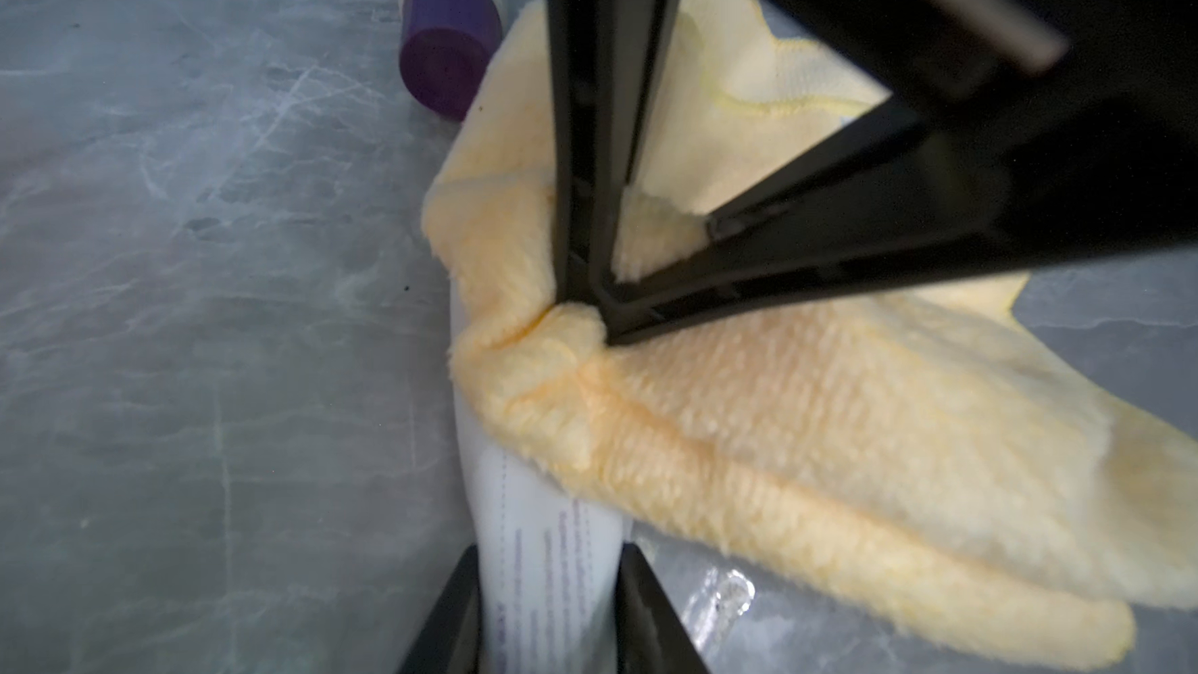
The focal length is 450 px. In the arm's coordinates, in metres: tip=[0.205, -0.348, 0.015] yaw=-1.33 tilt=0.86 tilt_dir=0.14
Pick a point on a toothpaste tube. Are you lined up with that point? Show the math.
Toothpaste tube: pixel (553, 618)
Going straight down, the gripper lands at: (558, 570)
Gap right in the picture ≈ -0.002 m
Gap up in the picture ≈ -0.006 m
Picture right, in the arm's axes = (cos(yaw), sin(yaw)) = (cos(-1.33), sin(-1.33)) = (0.238, -0.971)
Picture up, in the arm's axes = (-sin(yaw), cos(yaw)) = (0.971, 0.238)
Move = gap right * picture right + gap up * picture up = -0.002 * (0.238, -0.971) + (-0.006) * (0.971, 0.238) = (-0.006, 0.001) m
Target = tip + move = (0.205, -0.348) + (-0.006, 0.001) = (0.199, -0.347) m
Length of the move = sqrt((-0.006)^2 + 0.001^2) = 0.006 m
Lined up (within 0.02 m)? 0.006 < 0.02, so yes
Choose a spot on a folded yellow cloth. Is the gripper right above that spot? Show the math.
Folded yellow cloth: pixel (799, 421)
Going straight down, the gripper lands at: (558, 570)
Gap right in the picture ≈ 0.037 m
Gap up in the picture ≈ 0.024 m
Picture right, in the arm's axes = (cos(yaw), sin(yaw)) = (cos(-1.33), sin(-1.33)) = (0.238, -0.971)
Picture up, in the arm's axes = (-sin(yaw), cos(yaw)) = (0.971, 0.238)
Move = gap right * picture right + gap up * picture up = 0.037 * (0.238, -0.971) + 0.024 * (0.971, 0.238) = (0.032, -0.030) m
Target = tip + move = (0.205, -0.348) + (0.032, -0.030) = (0.237, -0.378) m
Length of the move = sqrt(0.032^2 + (-0.030)^2) = 0.044 m
Lined up (within 0.02 m)? 0.044 >= 0.02, so no
